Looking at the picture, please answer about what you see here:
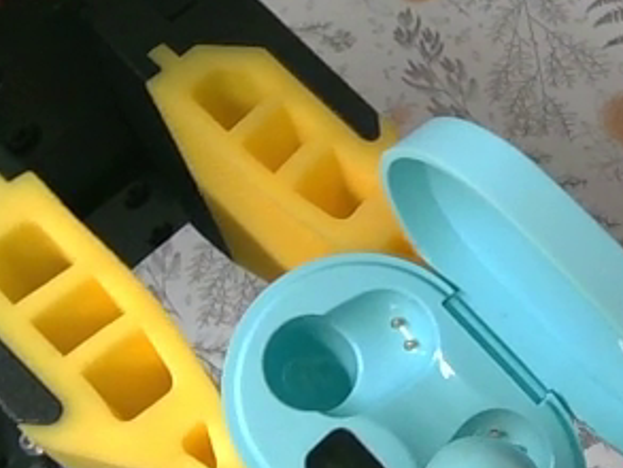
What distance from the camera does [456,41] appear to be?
515mm

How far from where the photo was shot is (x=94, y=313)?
135mm

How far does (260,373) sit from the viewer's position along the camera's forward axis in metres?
0.121

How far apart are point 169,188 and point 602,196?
31.4 centimetres

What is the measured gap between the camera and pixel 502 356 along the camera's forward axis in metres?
0.122

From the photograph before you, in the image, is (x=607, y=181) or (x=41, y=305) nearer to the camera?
(x=41, y=305)

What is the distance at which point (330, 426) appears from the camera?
11.9 centimetres

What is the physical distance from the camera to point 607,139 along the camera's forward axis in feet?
1.492

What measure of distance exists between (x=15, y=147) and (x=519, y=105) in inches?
14.57

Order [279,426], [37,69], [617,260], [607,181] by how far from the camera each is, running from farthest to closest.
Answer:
[607,181], [37,69], [279,426], [617,260]

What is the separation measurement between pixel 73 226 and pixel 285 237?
3.4 cm

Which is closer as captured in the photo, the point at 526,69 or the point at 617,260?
the point at 617,260

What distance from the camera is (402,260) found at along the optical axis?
0.126 metres

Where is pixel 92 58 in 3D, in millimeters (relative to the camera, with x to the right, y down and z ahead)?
(-40, -33, 162)

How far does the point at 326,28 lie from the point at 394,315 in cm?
44.6

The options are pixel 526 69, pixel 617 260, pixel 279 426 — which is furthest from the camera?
pixel 526 69

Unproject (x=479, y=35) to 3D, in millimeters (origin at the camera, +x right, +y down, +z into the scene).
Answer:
(106, -126, 513)

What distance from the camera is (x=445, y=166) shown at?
0.325 ft

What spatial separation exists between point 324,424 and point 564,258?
45 mm

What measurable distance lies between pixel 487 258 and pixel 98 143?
3.47 inches

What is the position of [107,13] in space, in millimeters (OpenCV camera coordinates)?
(-34, -38, 149)

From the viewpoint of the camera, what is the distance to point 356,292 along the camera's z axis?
0.125 meters
